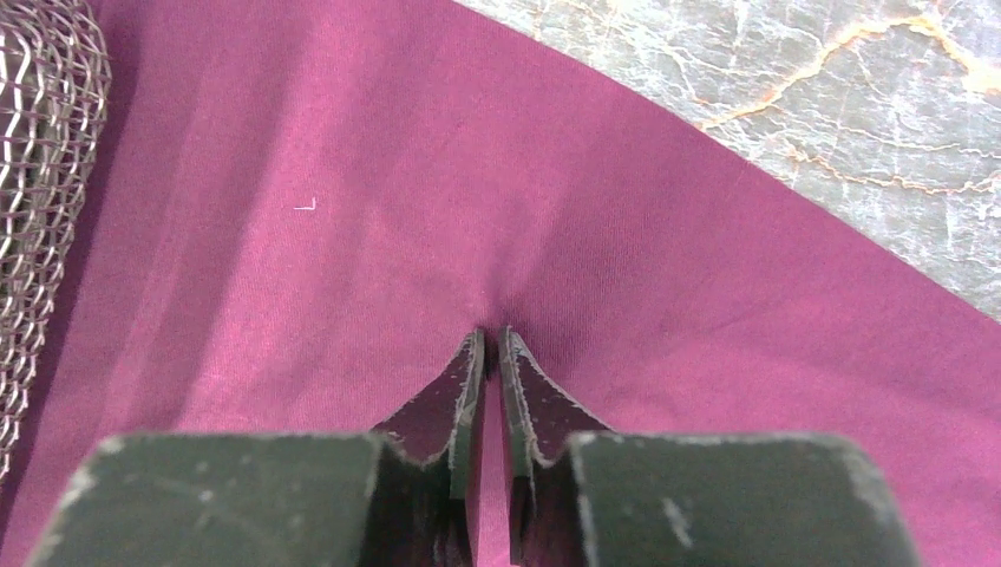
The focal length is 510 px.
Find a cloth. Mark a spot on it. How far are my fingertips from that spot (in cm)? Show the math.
Where the fingertips would meet: at (492, 342), depth ≈ 15.0 cm
Cloth: at (532, 207), depth ≈ 14.7 cm
Forward = object depth − fingertip depth = 14.7 − 15.0 = -0.3 cm
Right of the fingertips ≈ 1.2 cm
Down from the fingertips ≈ -3.9 cm
Straight-line distance = √(forward² + right² + down²) = √((-0.3)² + 1.2² + (-3.9)²) = 4.1 cm
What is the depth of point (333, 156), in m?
0.139
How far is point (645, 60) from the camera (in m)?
0.143
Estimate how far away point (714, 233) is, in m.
0.155
